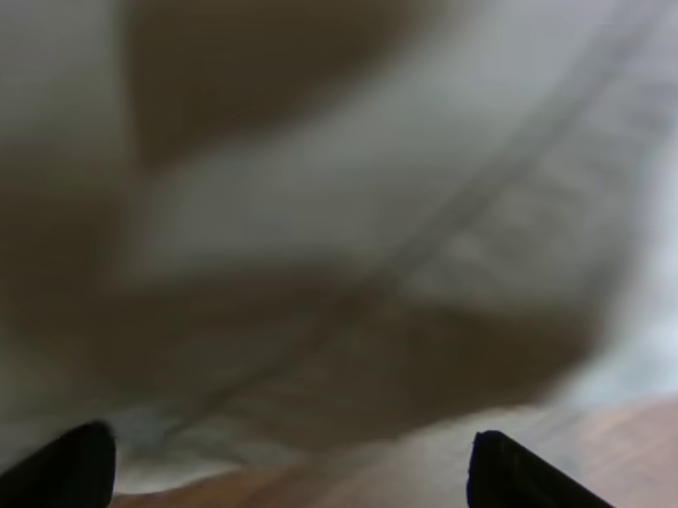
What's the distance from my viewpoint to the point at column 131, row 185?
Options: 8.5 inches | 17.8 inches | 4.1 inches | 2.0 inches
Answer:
4.1 inches
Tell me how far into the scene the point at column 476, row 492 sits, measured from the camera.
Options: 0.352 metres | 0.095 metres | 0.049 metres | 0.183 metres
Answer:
0.095 metres
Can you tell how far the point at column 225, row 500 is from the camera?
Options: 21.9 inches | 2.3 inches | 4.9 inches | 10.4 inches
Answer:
4.9 inches
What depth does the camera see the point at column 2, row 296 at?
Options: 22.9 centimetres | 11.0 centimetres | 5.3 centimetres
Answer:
11.0 centimetres
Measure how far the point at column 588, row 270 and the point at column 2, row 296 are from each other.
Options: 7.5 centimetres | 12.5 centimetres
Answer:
12.5 centimetres
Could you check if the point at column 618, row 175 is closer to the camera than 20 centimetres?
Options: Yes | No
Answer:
Yes
